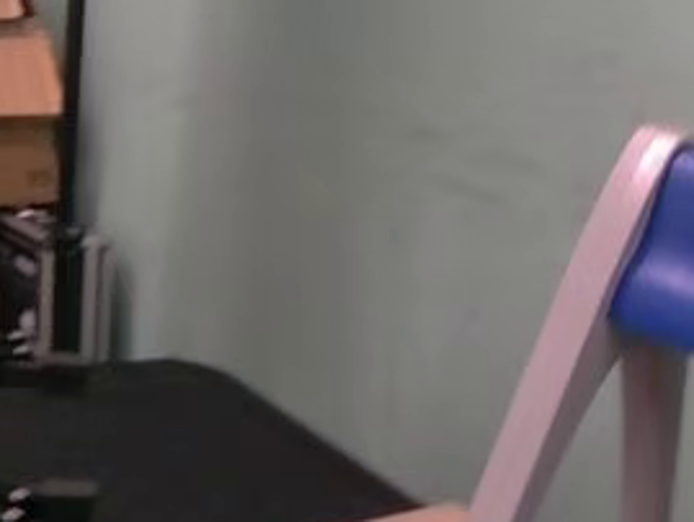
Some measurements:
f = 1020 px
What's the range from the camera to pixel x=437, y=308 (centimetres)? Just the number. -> 109.3
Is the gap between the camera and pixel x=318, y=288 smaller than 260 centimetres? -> Yes.
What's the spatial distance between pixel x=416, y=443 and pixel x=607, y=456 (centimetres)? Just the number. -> 29.0
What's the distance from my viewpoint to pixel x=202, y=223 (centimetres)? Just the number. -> 156.0
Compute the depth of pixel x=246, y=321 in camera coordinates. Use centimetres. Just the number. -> 145.6
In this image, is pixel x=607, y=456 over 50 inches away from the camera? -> No.
